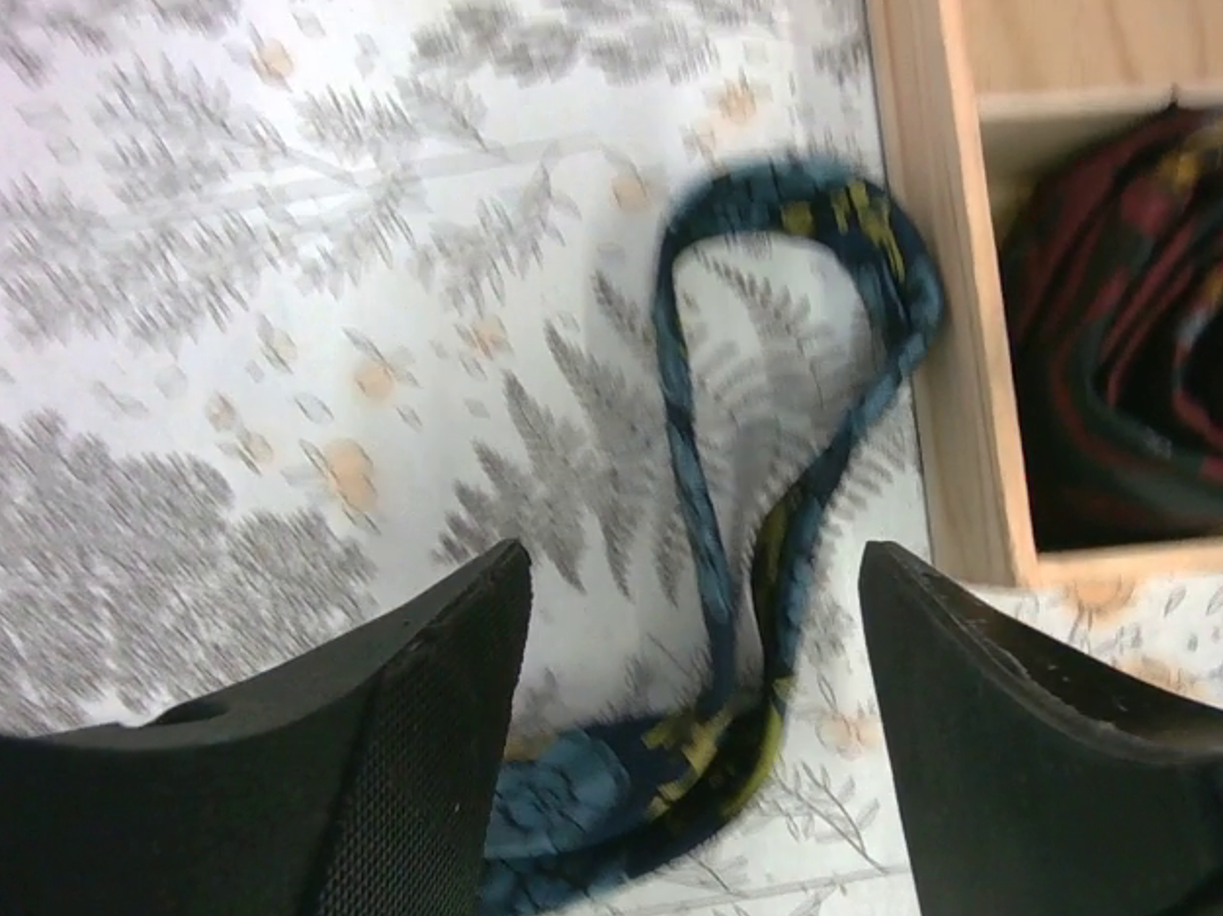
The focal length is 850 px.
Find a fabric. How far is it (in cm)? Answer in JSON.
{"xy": [1190, 291], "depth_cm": 17.6}
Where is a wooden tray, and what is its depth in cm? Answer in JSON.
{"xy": [1024, 63], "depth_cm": 24.9}
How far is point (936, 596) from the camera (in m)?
0.113
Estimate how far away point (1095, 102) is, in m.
0.198
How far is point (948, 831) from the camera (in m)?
0.098
